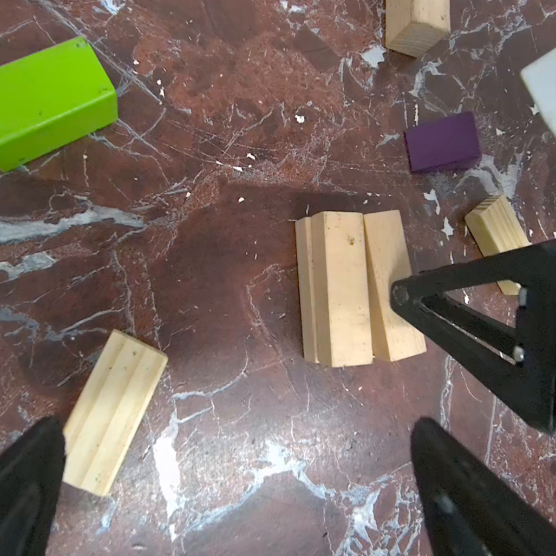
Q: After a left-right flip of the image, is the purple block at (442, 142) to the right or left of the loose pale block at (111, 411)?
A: left
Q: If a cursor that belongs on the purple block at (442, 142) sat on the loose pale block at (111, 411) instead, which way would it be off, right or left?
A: left
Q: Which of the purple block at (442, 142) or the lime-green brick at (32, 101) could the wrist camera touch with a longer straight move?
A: the purple block
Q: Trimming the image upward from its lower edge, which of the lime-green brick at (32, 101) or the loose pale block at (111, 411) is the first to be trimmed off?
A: the loose pale block
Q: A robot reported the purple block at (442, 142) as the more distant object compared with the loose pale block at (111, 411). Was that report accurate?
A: yes
